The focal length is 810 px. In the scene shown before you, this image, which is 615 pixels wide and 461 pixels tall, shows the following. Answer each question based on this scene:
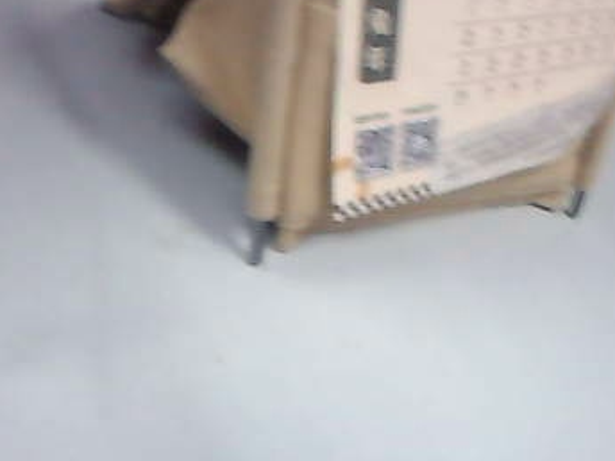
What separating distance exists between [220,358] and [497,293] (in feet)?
0.423

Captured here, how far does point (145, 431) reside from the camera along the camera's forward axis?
0.706 ft

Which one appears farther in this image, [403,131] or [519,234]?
[519,234]

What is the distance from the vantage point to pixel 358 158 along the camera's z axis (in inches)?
10.58

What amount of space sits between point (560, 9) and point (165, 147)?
0.154 m

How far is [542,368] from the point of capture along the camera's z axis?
299 mm

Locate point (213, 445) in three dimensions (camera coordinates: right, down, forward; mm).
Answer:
(-26, 59, 220)

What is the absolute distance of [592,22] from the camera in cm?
32.2

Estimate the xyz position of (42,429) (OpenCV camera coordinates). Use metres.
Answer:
(-0.067, 0.050, 0.204)

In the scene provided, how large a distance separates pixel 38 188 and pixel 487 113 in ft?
0.525

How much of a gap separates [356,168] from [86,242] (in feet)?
0.292

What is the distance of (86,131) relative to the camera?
0.939ft

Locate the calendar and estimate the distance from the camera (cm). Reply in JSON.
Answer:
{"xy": [417, 41], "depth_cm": 26.4}

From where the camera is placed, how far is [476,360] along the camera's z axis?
11.34 inches

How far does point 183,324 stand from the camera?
246 millimetres

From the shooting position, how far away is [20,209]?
0.822 feet

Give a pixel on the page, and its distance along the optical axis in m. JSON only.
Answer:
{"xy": [497, 41], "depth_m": 0.290}

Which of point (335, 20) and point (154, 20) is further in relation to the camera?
point (154, 20)
